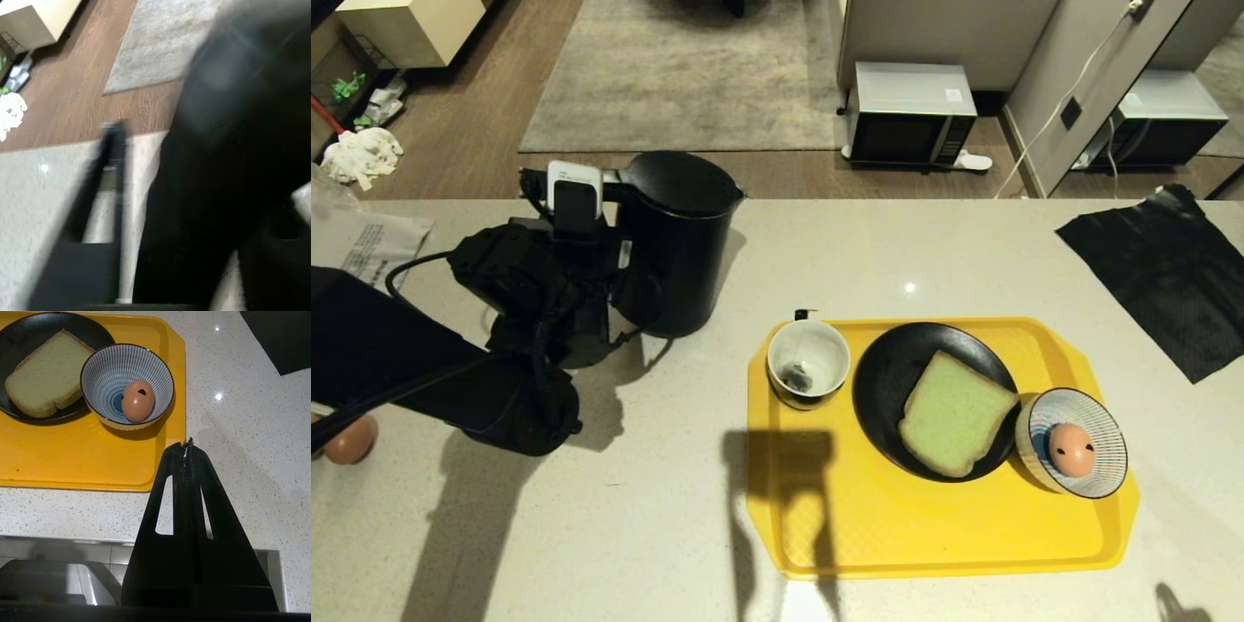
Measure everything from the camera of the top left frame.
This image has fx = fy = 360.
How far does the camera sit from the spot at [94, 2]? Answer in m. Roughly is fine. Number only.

3.00

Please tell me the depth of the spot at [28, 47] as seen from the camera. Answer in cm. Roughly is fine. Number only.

262

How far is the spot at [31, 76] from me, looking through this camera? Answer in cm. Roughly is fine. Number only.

262

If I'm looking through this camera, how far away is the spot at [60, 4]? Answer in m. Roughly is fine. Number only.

2.62

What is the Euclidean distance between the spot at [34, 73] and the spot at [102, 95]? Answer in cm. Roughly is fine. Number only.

86

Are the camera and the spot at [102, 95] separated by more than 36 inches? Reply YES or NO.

YES

